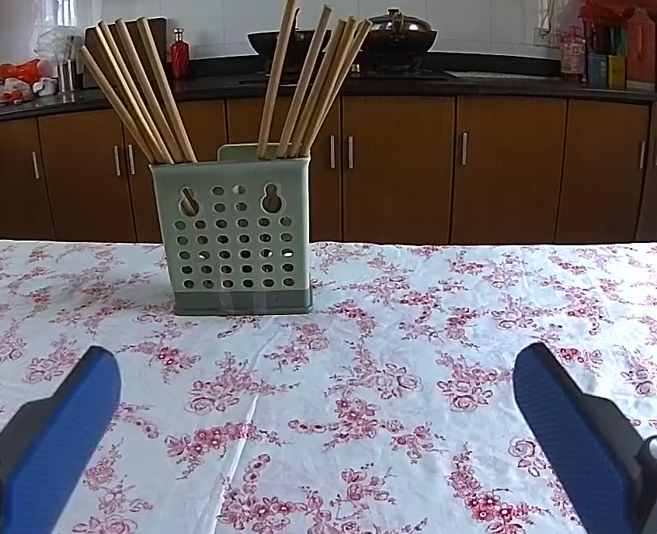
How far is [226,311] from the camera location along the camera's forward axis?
420mm

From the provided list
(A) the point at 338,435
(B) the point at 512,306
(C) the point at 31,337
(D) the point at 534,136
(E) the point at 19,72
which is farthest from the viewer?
(E) the point at 19,72

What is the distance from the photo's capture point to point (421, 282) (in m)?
0.475

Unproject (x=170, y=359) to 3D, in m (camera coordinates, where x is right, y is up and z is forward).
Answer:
(-0.122, -0.074, 0.354)

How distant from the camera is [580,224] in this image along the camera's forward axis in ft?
5.172

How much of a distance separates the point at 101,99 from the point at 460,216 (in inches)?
51.05

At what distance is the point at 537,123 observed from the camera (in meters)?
1.432

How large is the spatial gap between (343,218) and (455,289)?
114.6 centimetres

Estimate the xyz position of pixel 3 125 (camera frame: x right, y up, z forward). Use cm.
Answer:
(-123.9, 50.9, 145.2)

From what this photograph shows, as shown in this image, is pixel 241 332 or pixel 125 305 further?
pixel 125 305

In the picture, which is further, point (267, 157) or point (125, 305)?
point (125, 305)

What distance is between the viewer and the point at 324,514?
0.229 meters

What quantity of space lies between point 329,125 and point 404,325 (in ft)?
3.834

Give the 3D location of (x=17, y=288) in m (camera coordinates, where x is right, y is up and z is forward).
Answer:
(-0.343, -0.032, 0.449)

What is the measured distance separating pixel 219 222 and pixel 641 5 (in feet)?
6.713

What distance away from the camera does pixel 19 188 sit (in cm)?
155.8

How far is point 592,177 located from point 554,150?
7.57 inches

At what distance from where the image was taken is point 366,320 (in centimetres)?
41.1

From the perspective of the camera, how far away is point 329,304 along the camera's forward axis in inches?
17.18

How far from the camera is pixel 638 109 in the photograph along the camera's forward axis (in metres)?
1.385

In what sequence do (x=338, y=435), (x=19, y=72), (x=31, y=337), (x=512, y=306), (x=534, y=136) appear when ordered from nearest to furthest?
(x=338, y=435)
(x=31, y=337)
(x=512, y=306)
(x=534, y=136)
(x=19, y=72)

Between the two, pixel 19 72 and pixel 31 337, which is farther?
pixel 19 72

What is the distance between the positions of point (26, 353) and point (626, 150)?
179.8 cm
